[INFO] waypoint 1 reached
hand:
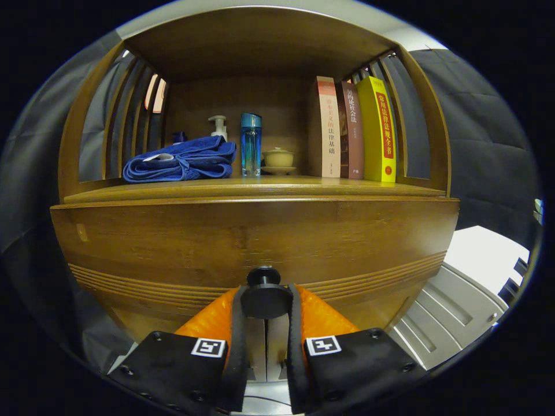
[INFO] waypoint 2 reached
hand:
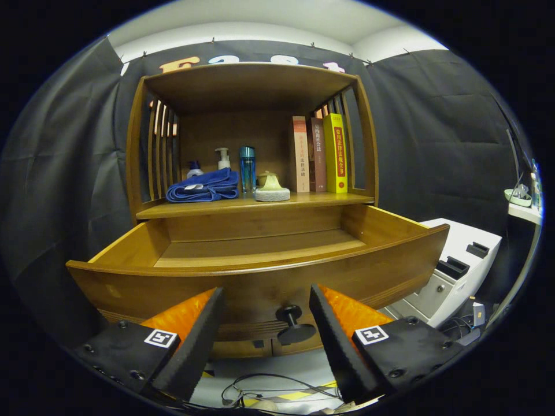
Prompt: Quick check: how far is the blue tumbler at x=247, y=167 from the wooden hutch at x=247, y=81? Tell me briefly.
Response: Approximately 0.374 metres.

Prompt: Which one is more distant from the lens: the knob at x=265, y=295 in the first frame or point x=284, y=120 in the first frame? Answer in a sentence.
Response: Point x=284, y=120 in the first frame lies farther out.

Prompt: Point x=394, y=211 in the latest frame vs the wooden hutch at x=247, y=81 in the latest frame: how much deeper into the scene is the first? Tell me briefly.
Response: Estimated 0.782 metres.

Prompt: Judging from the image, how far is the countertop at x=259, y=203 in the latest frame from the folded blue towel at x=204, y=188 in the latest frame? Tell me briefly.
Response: Approximately 0.177 metres.

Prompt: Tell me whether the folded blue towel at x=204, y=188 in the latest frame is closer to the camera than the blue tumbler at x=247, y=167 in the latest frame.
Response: Yes

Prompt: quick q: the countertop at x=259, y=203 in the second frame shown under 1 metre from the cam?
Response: Yes

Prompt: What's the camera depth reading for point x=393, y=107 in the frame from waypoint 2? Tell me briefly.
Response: About 1.068 metres from the camera.

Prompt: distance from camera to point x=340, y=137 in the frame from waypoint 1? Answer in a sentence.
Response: The camera is 0.409 metres from point x=340, y=137 in the frame from waypoint 1.

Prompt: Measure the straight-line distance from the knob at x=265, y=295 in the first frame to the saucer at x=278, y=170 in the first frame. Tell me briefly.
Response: About 0.410 metres apart.

